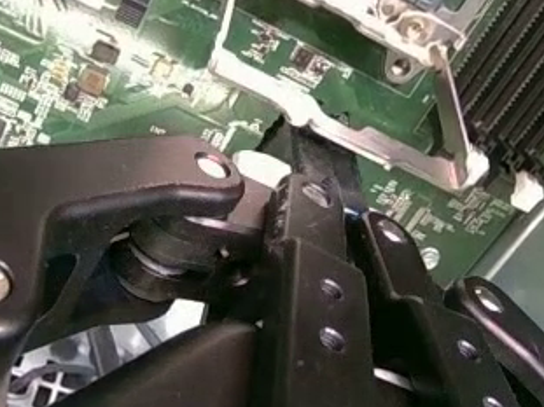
Quick one: depth of pixel x=35, y=82? Approximately 198 millimeters
Identify the one closer to the camera: pixel x=91, y=402 or pixel x=193, y=11. Pixel x=91, y=402
Pixel x=7, y=6 is how far from pixel x=35, y=82? Approximately 23 millimeters
Tell me the distance from the viewpoint to pixel x=355, y=241. Approximately 130 millimeters
Say which is nearer to the lens: pixel x=151, y=84 or pixel x=289, y=376. Pixel x=289, y=376
I want to know how far pixel x=7, y=6 is from the camera. Approximately 187 millimeters
